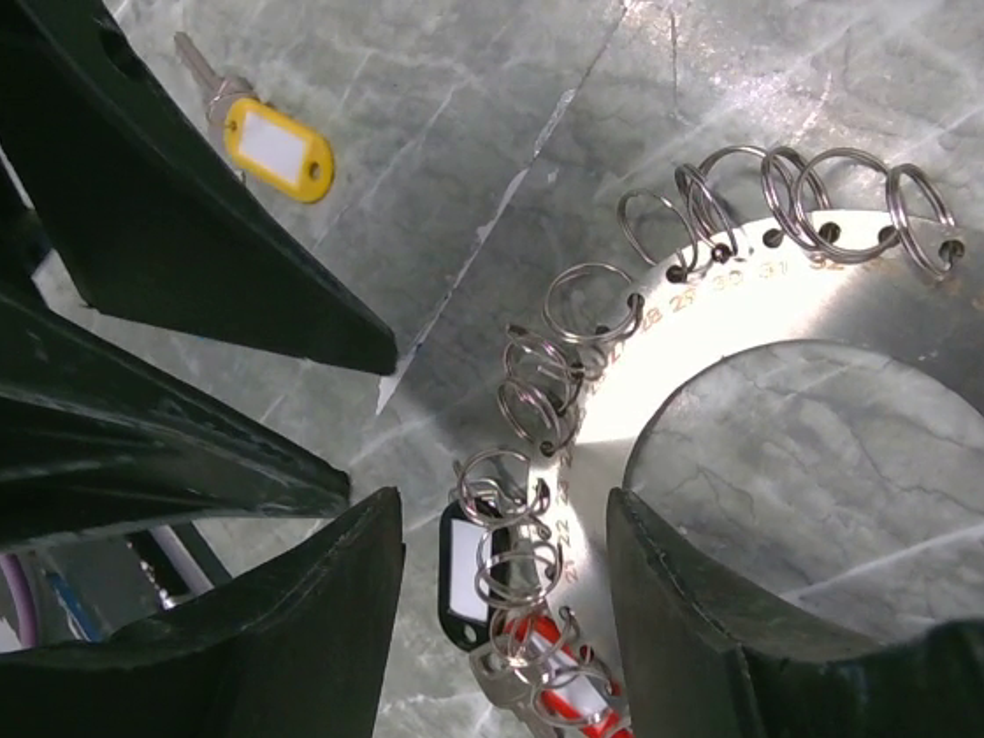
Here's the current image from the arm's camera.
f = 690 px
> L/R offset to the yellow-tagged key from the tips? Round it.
Estimate: 7 centimetres to the left.
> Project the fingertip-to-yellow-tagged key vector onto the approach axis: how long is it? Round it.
About 12 centimetres, forward only.
